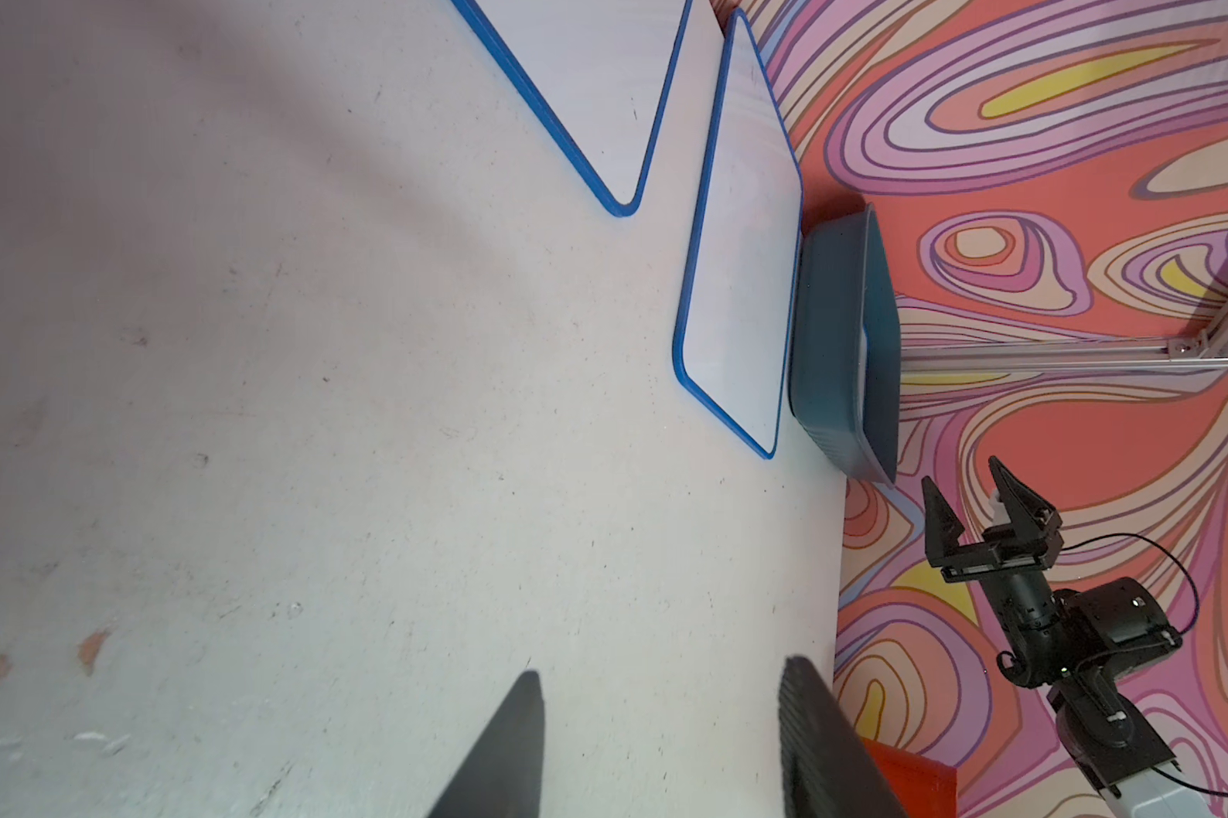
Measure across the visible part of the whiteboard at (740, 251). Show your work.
Actual size ≈ 30.4 cm
Endpoints: (722, 420), (762, 64)
Size in pixels = √((762 - 722)² + (420 - 64)²) = 358 px
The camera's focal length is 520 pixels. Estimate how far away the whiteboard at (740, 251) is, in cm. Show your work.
Depth = focal length × actual size / size in pixels = 520 × 30.4 / 358 = 44.2 cm
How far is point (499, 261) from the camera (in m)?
0.20
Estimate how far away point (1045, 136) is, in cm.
47.6
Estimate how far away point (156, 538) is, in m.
0.12
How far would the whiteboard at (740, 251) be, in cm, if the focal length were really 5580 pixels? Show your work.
Depth = focal length × actual size / size in pixels = 5580 × 30.4 / 358 = 473.8 cm
